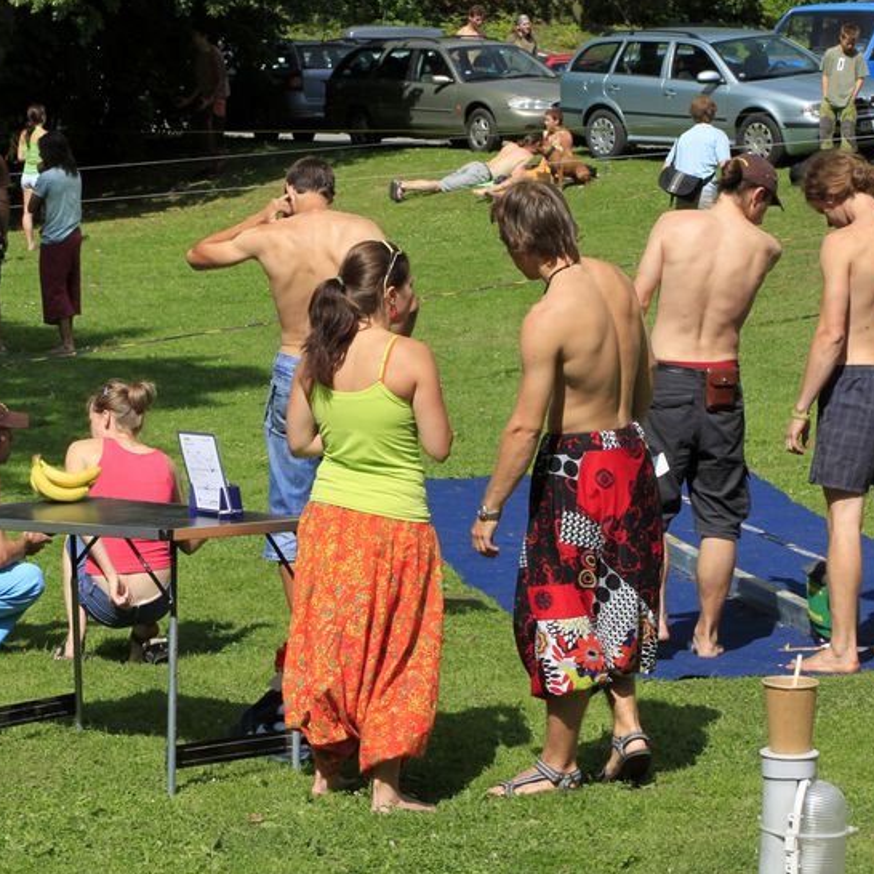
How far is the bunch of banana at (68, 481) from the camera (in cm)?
689.5
